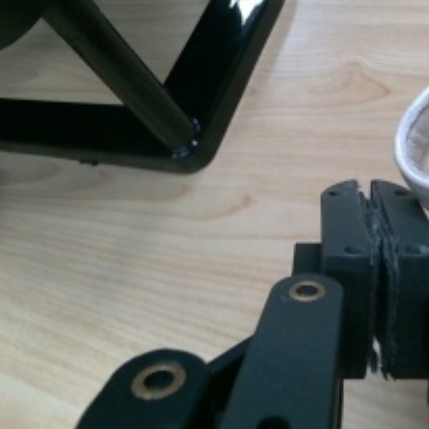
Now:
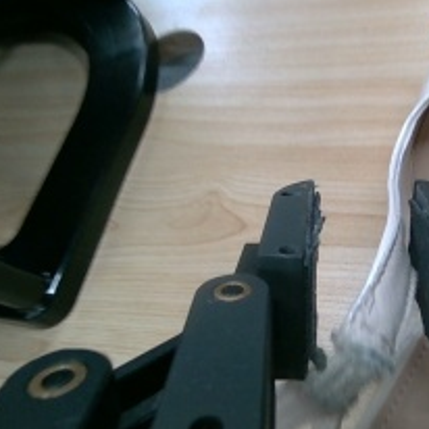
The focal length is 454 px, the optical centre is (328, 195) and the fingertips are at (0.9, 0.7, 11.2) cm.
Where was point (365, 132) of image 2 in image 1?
out of view
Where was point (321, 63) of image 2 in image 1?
out of view
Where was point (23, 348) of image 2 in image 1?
[166, 190]
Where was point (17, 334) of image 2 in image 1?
[159, 179]
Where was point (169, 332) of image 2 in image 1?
[315, 179]
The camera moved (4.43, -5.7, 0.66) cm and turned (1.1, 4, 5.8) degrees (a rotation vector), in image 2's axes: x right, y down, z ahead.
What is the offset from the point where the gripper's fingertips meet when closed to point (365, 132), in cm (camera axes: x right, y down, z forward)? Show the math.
Match in image 1: out of view, so can't triangulate
Depth by eye ~ 20.3 cm
Right of the camera = (x - centre x) * depth / focal length = (365 - 328) * 20.3 / 454 = 1.7 cm
Down from the camera = (y - centre y) * depth / focal length = (132 - 195) * 20.3 / 454 = -2.8 cm
Offset = (right, down, depth) - fingertips = (1.7, -2.8, 20.3) - (0.9, 0.7, 11.2) = (0.8, -3.5, 9.1) cm
Between the fingers? no
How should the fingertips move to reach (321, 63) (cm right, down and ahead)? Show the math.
Match in image 1: out of view, so can't triangulate
Depth by eye ~ 23.1 cm
Right of the camera = (x - centre x) * depth / focal length = (321 - 328) * 23.1 / 454 = -0.4 cm
Down from the camera = (y - centre y) * depth / focal length = (63 - 195) * 23.1 / 454 = -6.7 cm
Offset = (right, down, depth) - fingertips = (-0.4, -6.7, 23.1) - (0.9, 0.7, 11.2) = (-1.3, -7.4, 11.9) cm
Between the fingers? no
